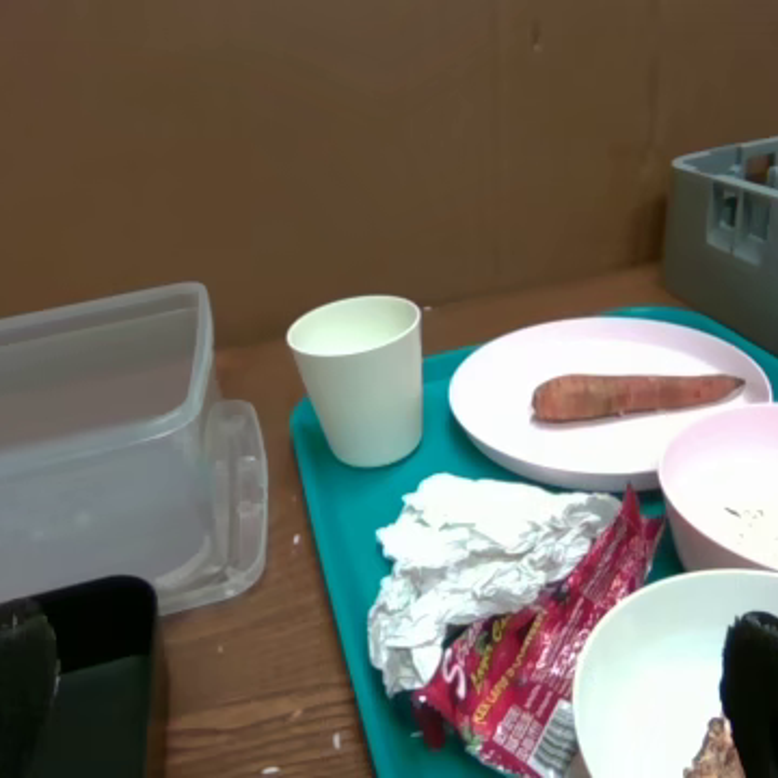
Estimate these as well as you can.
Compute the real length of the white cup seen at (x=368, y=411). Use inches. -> 3.8in
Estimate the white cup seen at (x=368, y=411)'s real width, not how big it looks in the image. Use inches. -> 2.5in
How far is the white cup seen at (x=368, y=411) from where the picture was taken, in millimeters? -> 387mm
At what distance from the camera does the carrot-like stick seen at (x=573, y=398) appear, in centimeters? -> 40.9cm
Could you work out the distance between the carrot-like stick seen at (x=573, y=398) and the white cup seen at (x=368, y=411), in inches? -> 4.8in
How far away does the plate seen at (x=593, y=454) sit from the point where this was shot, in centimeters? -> 39.3cm
